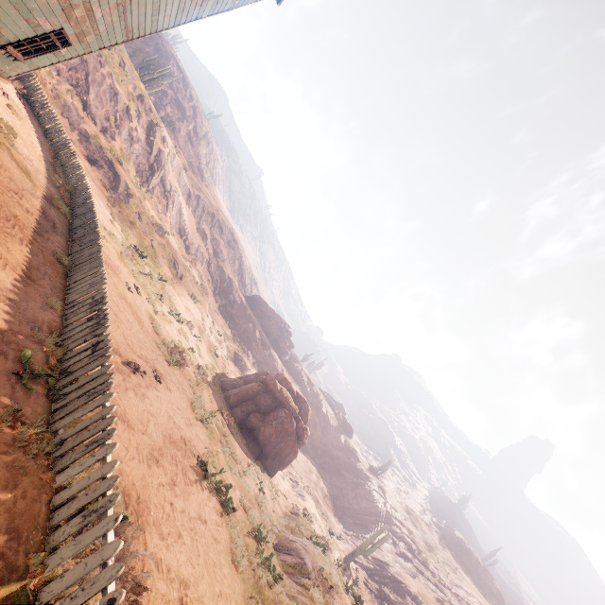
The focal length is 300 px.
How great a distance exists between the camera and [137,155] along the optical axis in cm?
2986

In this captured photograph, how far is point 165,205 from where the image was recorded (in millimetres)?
33906

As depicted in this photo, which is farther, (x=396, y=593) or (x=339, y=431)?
(x=339, y=431)

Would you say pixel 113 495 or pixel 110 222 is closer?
pixel 113 495

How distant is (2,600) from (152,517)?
3024 mm

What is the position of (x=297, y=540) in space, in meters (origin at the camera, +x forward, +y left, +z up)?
(13.03, 0.22, -10.24)

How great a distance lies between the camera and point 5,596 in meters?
2.82

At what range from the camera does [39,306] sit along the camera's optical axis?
639cm

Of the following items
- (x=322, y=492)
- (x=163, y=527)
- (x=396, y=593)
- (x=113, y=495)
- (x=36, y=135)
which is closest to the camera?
(x=113, y=495)

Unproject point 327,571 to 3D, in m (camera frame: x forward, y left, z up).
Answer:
(11.73, -0.97, -10.43)

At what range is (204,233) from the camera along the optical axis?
4747cm

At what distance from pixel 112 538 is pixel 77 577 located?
1.25 feet

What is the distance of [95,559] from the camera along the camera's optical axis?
10.4 feet

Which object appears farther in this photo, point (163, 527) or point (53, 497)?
point (163, 527)

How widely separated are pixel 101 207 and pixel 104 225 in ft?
9.10

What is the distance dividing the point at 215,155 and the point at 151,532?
240 feet

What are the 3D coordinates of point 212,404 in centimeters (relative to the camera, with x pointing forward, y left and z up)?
(1712, 511, -575)

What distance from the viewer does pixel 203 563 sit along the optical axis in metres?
6.39

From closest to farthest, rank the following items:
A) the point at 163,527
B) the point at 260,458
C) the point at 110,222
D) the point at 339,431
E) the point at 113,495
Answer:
the point at 113,495 < the point at 163,527 < the point at 110,222 < the point at 260,458 < the point at 339,431

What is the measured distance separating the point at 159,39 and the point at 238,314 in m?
56.1

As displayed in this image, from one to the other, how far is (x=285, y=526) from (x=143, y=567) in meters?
15.1

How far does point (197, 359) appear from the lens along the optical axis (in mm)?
20156

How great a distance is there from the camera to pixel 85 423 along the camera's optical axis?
459cm
